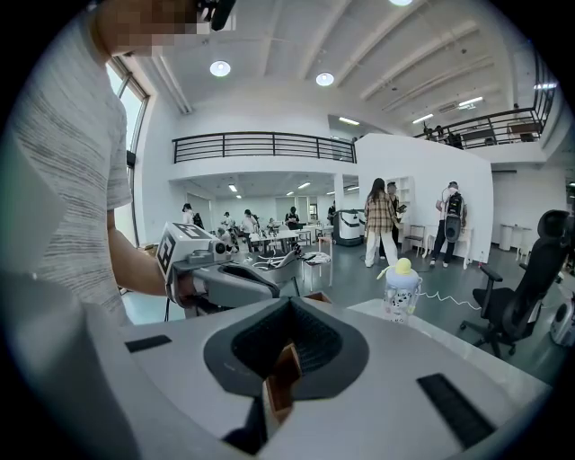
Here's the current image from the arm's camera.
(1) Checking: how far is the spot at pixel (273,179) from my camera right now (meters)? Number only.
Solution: 4.38
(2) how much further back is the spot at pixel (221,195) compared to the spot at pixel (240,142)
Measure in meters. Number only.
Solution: 1.69
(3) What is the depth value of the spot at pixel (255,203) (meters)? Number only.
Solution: 5.48
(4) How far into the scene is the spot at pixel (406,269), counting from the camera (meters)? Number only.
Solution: 0.26
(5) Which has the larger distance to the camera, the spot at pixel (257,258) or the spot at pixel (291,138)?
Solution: spot at pixel (291,138)
